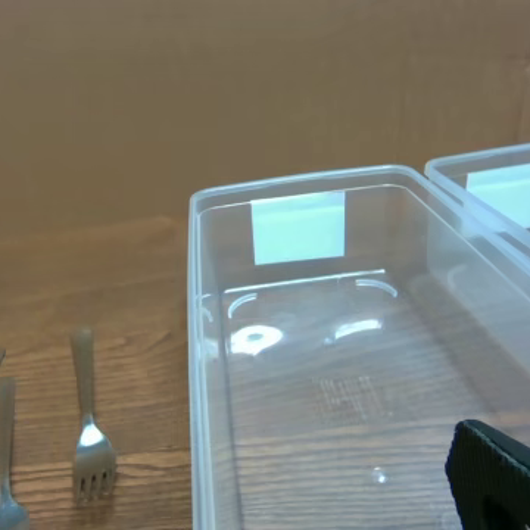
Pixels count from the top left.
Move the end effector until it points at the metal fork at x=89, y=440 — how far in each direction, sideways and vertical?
Left by 8.3 cm and down by 16.4 cm.
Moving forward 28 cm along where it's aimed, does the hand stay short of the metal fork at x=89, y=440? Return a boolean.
False
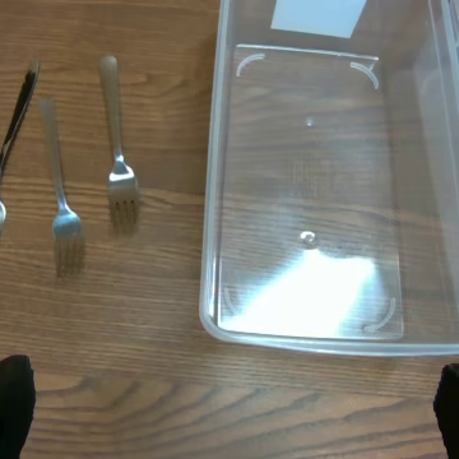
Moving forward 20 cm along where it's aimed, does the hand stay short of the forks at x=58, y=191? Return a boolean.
True
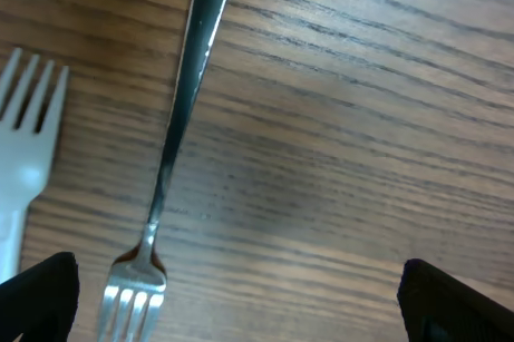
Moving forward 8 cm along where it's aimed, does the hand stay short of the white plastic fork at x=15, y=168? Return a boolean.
False
